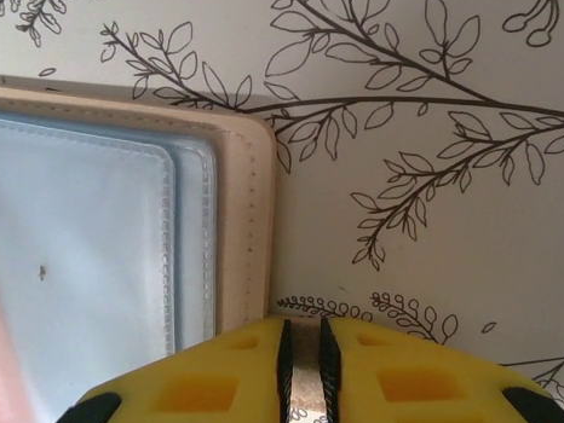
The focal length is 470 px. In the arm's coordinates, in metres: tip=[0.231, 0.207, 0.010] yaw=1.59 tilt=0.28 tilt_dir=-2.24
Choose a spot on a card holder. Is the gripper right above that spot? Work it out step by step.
Card holder: pixel (247, 219)
Going straight down, the gripper lands at: (308, 336)
Gap right in the picture ≈ -0.011 m
Gap up in the picture ≈ 0.025 m
Picture right, in the arm's axes = (cos(yaw), sin(yaw)) = (cos(1.59), sin(1.59)) = (-0.019, 1.000)
Picture up, in the arm's axes = (-sin(yaw), cos(yaw)) = (-1.000, -0.019)
Move = gap right * picture right + gap up * picture up = -0.011 * (-0.019, 1.000) + 0.025 * (-1.000, -0.019) = (-0.025, -0.011) m
New position = tip + move = (0.231, 0.207) + (-0.025, -0.011) = (0.206, 0.196) m
Distance to move = sqrt((-0.025)^2 + (-0.011)^2) = 0.027 m
Lined up (within 0.02 m)? 0.027 >= 0.02, so no
